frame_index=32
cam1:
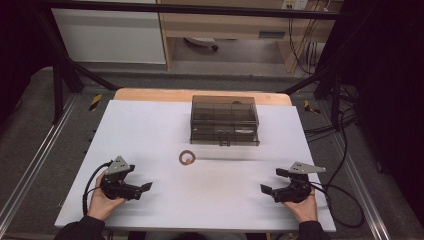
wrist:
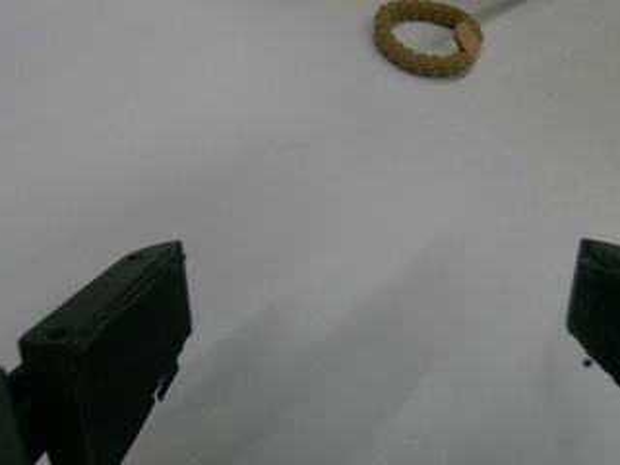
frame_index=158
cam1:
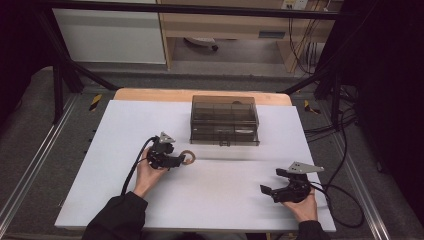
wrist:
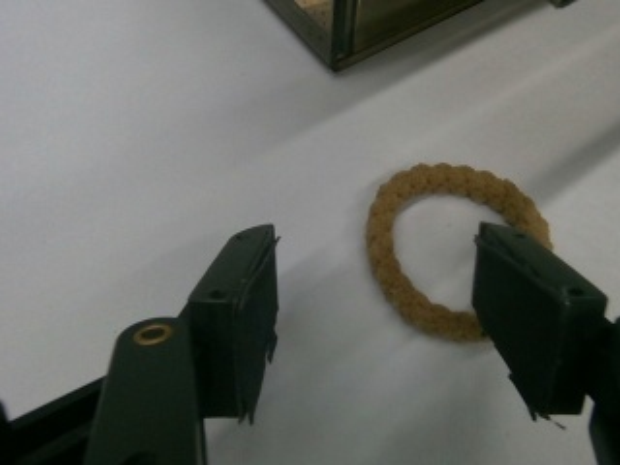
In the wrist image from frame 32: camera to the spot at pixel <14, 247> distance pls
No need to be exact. Roughly 14 cm.
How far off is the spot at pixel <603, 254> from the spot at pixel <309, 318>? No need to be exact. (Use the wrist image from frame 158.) They're about 9 cm apart.
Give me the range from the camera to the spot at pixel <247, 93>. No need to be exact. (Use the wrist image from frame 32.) The depth is 18 cm.
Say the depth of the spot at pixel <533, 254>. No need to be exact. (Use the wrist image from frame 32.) 15 cm from the camera.
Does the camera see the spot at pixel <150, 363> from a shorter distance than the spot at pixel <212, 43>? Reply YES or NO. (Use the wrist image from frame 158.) YES
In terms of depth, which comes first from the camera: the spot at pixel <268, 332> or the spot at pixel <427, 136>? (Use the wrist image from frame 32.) It looks like the spot at pixel <268, 332> is nearer.
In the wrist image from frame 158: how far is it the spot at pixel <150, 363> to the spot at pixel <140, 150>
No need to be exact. It's about 10 cm.
